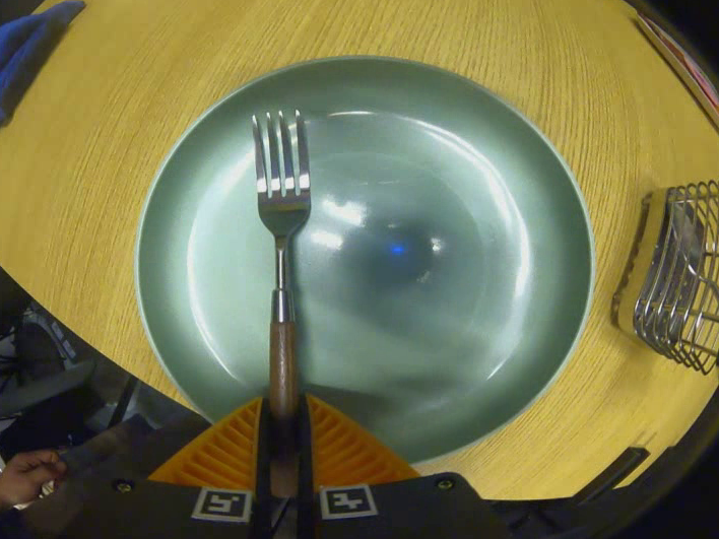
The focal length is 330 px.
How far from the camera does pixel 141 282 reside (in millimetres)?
130

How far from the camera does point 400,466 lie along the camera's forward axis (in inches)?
3.44

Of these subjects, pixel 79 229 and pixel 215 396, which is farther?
pixel 79 229

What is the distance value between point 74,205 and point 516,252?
271 millimetres

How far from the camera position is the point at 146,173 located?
0.519 ft

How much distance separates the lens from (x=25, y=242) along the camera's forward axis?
0.166m

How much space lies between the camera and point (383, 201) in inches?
5.96

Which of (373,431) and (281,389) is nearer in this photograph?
(281,389)

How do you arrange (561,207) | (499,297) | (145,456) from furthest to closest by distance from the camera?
(145,456) > (499,297) > (561,207)

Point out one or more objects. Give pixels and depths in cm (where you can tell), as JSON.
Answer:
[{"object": "round green plate", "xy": [492, 147], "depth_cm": 14.0}, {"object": "round wooden table", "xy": [116, 147], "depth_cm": 15.8}, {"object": "wire cutlery holder", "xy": [695, 274]}, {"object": "fork", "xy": [283, 228], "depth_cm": 14.4}]

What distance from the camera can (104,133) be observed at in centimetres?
15.8

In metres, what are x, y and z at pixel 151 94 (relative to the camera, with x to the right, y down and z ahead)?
(-0.125, -0.133, 0.155)

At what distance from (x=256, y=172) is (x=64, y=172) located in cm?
16.5

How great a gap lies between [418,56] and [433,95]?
1.94 inches

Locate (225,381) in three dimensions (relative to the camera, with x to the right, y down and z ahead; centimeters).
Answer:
(-6.5, 6.5, 14.9)

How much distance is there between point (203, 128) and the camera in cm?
12.2

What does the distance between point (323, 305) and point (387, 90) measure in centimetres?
12.1

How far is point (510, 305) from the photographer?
15.0 cm
